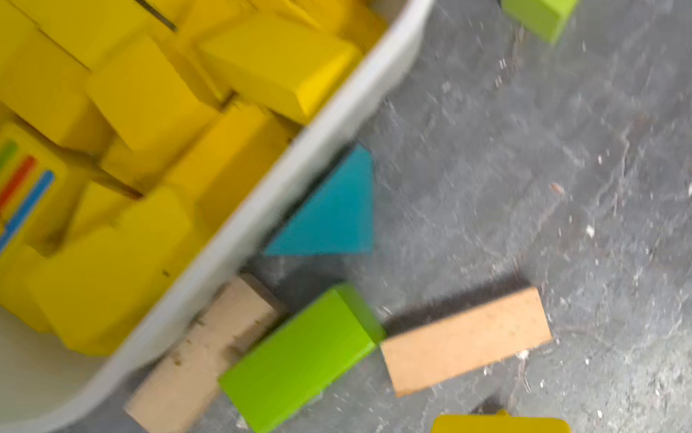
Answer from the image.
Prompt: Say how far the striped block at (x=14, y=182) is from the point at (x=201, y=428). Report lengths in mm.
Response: 118

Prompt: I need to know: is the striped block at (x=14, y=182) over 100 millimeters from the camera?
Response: Yes.

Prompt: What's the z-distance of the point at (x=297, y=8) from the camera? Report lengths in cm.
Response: 21.6

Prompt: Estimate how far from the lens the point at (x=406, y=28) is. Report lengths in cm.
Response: 17.0

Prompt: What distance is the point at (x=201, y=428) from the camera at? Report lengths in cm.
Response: 24.6

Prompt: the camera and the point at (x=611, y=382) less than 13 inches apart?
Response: Yes.

